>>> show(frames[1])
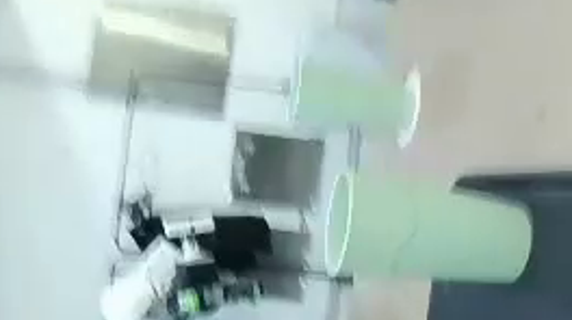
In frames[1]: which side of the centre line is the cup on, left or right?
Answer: right
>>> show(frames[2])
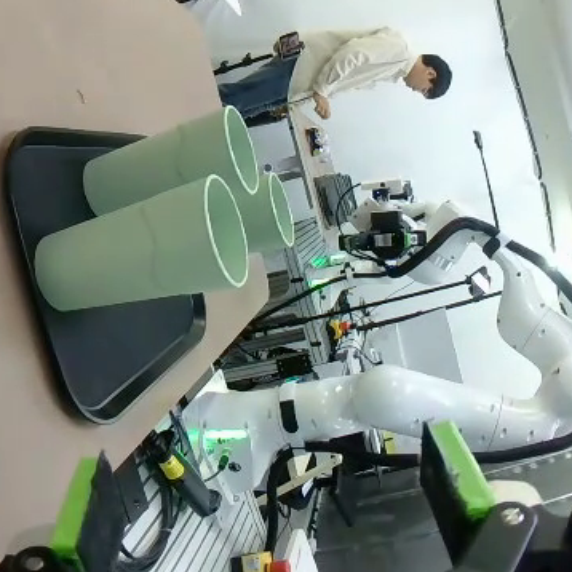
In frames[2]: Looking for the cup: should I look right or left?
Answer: left
